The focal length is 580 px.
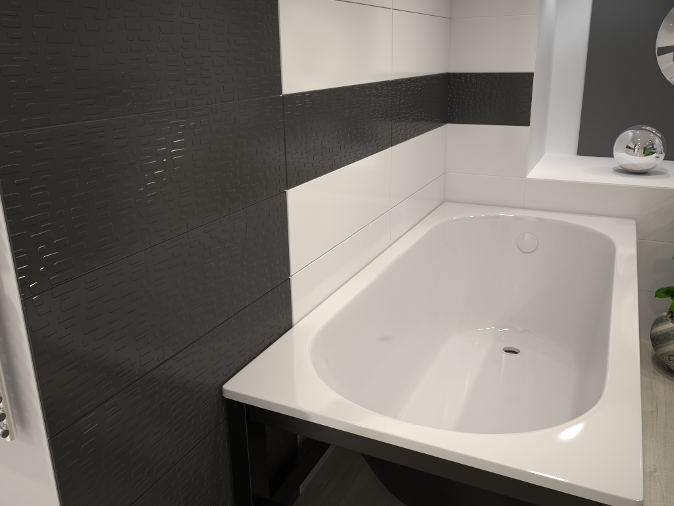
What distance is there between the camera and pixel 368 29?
2173 mm

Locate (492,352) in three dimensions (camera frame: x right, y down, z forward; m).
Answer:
(0.80, 0.61, 3.00)

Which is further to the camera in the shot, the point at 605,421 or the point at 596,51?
the point at 596,51

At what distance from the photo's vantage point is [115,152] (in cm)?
114

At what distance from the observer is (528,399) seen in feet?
8.46

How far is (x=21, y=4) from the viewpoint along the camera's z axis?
94 cm

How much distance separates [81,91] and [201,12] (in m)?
0.40

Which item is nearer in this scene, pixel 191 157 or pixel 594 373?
pixel 191 157

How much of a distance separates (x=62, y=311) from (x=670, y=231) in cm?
290

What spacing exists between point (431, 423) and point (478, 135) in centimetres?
162

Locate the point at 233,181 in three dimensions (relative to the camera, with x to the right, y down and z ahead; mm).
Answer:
(-267, -136, 1514)

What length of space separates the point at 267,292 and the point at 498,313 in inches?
73.9

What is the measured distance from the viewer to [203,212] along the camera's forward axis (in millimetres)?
1415

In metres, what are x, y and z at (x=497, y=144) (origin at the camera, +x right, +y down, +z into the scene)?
(0.88, -0.49, 3.21)

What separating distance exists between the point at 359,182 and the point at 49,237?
4.54 ft

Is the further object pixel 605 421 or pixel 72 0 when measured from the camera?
pixel 605 421

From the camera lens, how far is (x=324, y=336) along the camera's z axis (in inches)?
74.9

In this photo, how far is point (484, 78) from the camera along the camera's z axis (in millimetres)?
3146

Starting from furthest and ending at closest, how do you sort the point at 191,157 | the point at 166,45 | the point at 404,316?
1. the point at 404,316
2. the point at 191,157
3. the point at 166,45

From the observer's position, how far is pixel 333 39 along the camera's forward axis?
75.9 inches

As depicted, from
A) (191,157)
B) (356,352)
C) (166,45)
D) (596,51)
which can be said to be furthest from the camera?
(596,51)

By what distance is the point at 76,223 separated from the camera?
1.08 m

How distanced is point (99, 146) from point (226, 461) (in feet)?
3.18
